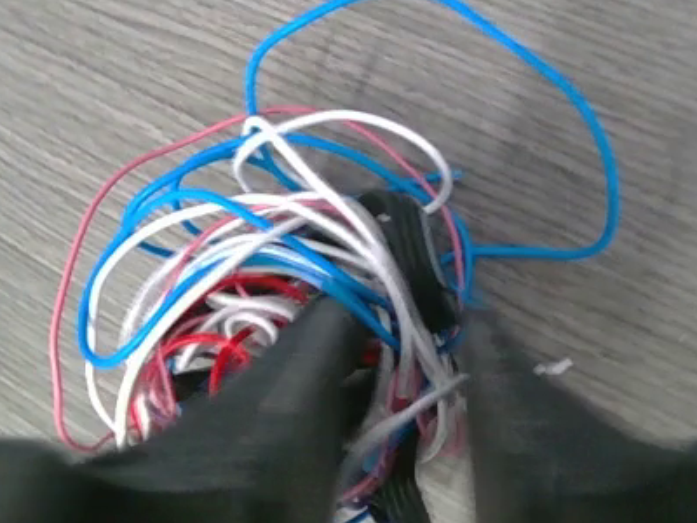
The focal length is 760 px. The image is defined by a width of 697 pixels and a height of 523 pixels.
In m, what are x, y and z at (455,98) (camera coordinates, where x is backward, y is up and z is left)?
(-0.167, 0.037, -0.024)

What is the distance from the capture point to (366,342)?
0.439ft

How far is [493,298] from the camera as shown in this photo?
0.169m

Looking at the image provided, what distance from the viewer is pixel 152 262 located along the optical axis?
0.681 ft

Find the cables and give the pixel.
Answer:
(250, 269)

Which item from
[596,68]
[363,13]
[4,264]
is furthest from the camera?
[4,264]

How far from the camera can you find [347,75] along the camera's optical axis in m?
0.178

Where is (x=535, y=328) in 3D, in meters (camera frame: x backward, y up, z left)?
(-0.166, -0.015, -0.042)

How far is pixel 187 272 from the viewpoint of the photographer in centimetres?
14.5

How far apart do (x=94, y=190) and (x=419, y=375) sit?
0.121 meters

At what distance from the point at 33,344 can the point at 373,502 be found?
136 mm

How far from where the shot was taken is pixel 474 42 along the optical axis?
0.536ft

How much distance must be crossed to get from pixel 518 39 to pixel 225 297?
3.25 inches

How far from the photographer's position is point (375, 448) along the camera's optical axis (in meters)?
0.133

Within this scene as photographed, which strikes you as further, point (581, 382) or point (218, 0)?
point (218, 0)

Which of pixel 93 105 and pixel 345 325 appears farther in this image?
pixel 93 105

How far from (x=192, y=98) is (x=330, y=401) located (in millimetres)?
112

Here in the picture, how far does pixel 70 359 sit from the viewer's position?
0.228 metres
